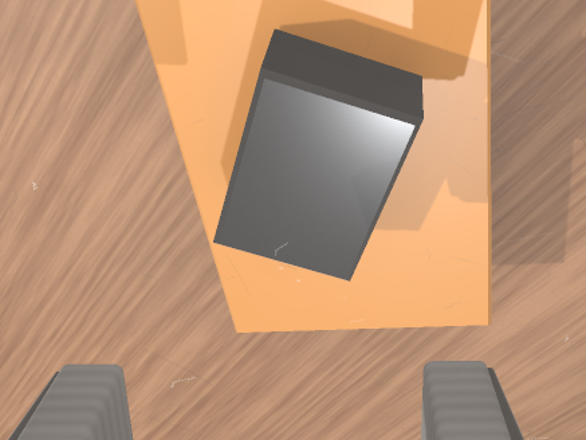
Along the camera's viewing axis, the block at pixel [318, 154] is thirteen centimetres out.
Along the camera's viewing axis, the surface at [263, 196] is fourteen centimetres out.
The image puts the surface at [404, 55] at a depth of fourteen centimetres.
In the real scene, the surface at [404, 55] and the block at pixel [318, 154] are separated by three centimetres, point to point.
